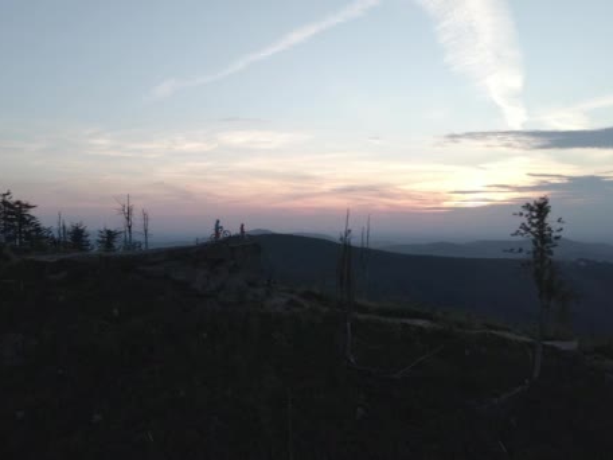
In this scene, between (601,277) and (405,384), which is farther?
(601,277)

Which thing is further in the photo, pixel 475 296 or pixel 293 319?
pixel 475 296

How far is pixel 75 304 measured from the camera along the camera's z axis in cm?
1217

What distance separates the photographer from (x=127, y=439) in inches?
322

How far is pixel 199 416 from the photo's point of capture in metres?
8.89

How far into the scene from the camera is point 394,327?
13.8 meters

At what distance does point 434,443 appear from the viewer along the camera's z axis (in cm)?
922

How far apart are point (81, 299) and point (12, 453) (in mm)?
5423

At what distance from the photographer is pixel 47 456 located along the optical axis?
7.56 m

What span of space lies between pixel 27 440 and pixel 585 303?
266 feet

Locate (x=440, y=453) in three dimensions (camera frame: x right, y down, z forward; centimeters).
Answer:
(268, 454, 898)

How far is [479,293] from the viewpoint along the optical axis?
75.5 metres

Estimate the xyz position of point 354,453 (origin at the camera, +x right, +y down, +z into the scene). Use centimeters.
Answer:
(93, 446, 867)

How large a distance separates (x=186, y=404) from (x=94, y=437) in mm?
1879

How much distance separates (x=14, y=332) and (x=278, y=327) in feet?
23.3

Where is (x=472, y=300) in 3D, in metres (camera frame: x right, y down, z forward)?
(26.66, 11.48, 72.20)

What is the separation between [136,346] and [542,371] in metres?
10.8

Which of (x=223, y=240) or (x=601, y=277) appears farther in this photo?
(x=601, y=277)

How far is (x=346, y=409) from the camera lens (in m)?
9.69

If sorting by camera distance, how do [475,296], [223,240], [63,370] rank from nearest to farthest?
1. [63,370]
2. [223,240]
3. [475,296]

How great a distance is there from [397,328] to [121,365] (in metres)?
8.12

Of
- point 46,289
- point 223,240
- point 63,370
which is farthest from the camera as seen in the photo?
point 223,240

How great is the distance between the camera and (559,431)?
10065mm
